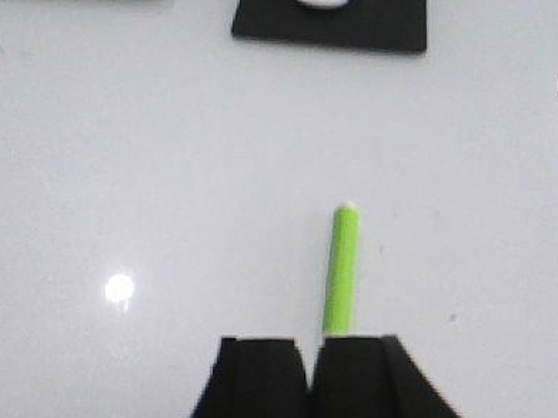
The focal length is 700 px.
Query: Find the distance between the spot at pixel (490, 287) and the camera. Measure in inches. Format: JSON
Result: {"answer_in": 16.9}
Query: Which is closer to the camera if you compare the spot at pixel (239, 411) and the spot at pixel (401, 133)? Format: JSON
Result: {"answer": "spot at pixel (239, 411)"}
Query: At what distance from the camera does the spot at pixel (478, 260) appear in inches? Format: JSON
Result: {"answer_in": 17.4}
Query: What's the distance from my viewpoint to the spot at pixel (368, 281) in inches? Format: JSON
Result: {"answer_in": 16.9}
